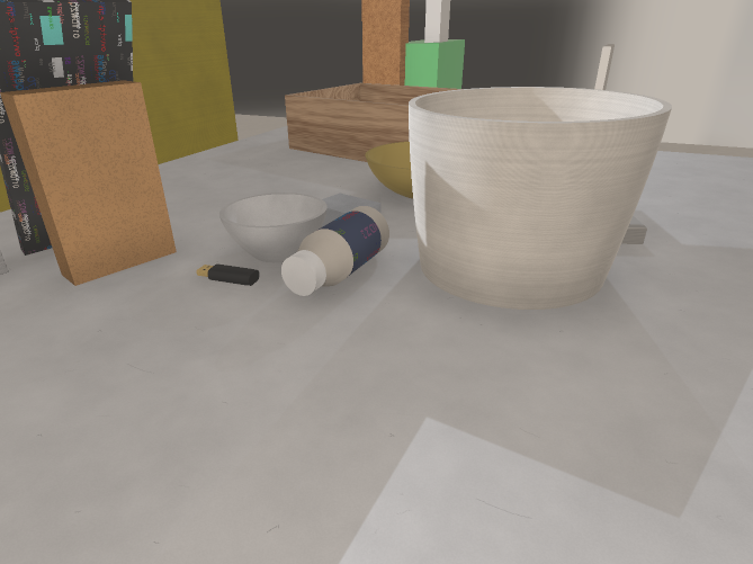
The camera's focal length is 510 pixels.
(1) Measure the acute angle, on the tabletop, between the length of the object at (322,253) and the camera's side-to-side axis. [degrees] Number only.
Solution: 62
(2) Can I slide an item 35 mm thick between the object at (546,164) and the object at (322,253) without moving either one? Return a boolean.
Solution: False
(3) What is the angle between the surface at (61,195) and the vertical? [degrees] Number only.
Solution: 0
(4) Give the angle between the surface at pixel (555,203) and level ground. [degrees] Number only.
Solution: 84
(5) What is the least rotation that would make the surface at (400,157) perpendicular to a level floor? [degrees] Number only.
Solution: 31
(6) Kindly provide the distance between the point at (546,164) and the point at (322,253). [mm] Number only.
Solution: 155
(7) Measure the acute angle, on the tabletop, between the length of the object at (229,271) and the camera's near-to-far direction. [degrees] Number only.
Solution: 72
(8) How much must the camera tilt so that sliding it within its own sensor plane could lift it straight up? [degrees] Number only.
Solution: 27
